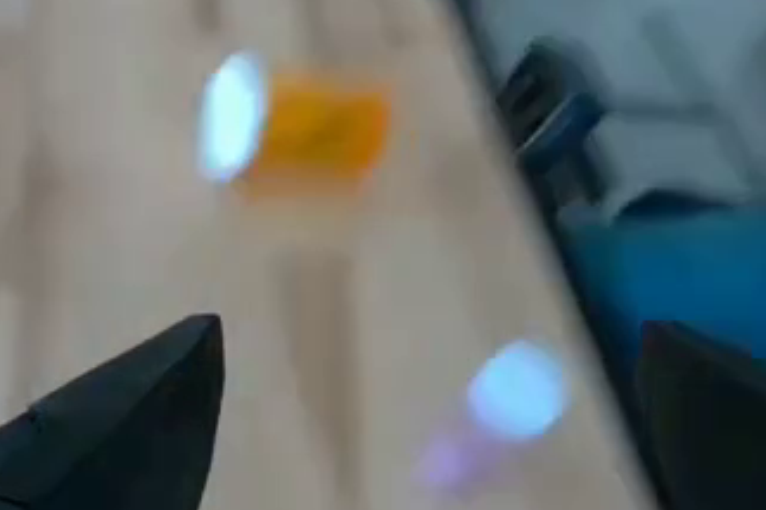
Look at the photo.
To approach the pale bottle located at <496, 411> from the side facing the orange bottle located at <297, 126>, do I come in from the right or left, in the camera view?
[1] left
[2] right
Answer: 1
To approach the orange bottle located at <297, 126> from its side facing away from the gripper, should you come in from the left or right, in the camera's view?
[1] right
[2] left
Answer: 2
